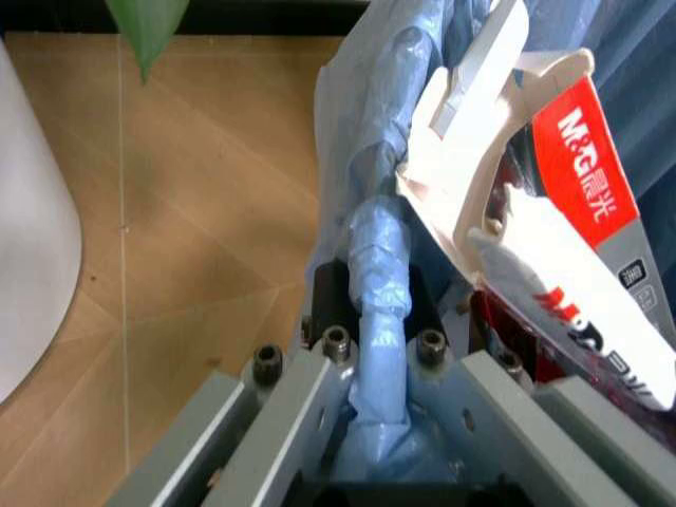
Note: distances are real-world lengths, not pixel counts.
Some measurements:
<question>What distance is there between the point at [292, 391] and the point at [273, 212]?</question>
<answer>49.2 cm</answer>
<question>Range to the point at [273, 212]?</question>
<answer>55.3 cm</answer>
<question>Which is farther away in this picture, the point at [127, 236] or the point at [292, 391]?</question>
<answer>the point at [127, 236]</answer>
<question>Range to the point at [105, 121]?</question>
<answer>54.7 cm</answer>
<question>Which has the larger depth value, the point at [100, 342] or the point at [205, 185]?</question>
<answer>the point at [205, 185]</answer>
